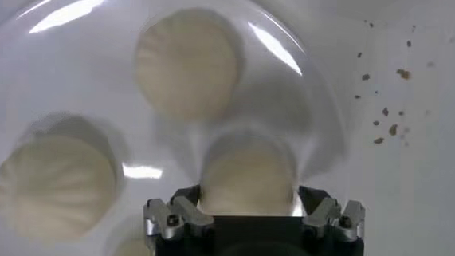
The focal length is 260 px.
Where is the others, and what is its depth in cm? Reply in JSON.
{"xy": [54, 185], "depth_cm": 21.3}
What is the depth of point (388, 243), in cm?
27.3
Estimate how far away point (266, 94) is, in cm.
23.3
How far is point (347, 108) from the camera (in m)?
0.254
